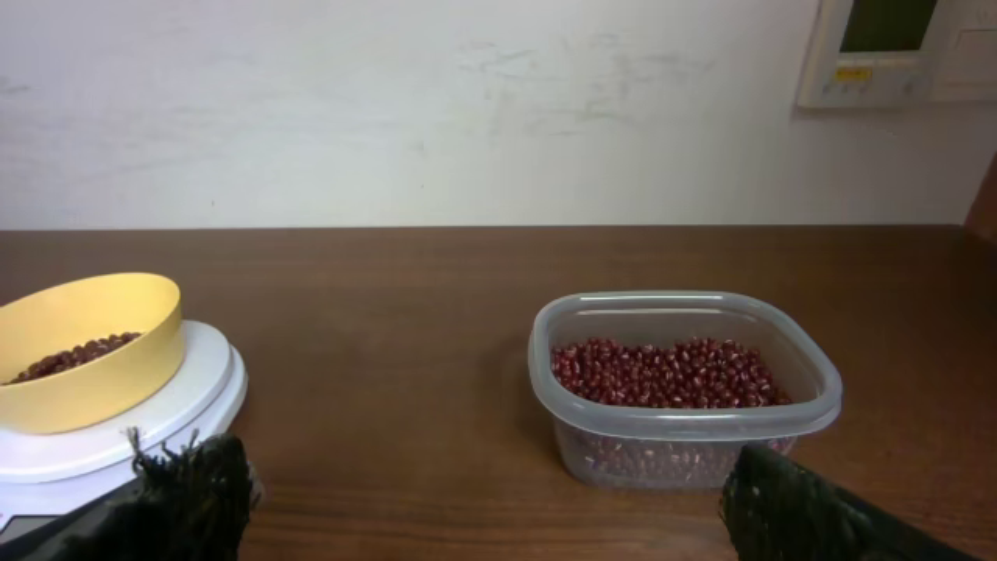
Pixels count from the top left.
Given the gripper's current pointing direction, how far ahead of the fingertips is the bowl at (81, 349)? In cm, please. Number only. 21.6
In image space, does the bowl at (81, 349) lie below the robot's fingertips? Nope
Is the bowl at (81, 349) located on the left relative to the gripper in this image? Yep
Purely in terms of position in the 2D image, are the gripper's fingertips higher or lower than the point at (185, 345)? Lower
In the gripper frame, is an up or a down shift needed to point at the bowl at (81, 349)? down
